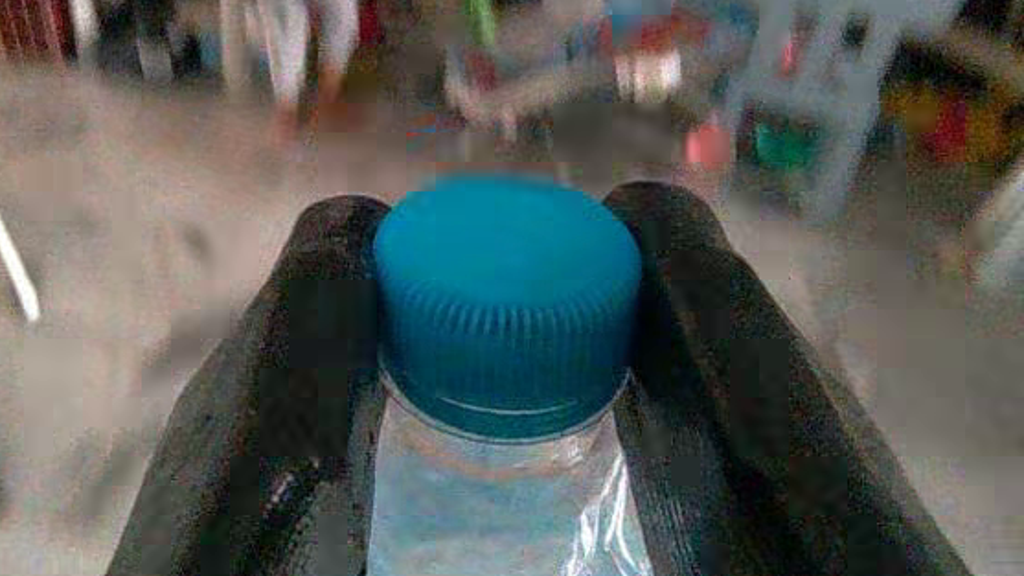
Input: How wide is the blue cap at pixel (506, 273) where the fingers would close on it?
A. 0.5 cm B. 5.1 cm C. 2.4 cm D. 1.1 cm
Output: C
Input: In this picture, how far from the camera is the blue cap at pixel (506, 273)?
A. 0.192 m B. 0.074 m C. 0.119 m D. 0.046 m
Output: B
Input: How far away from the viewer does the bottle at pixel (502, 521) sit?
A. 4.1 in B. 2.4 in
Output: A
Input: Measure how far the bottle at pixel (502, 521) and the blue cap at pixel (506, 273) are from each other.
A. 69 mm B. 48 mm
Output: B
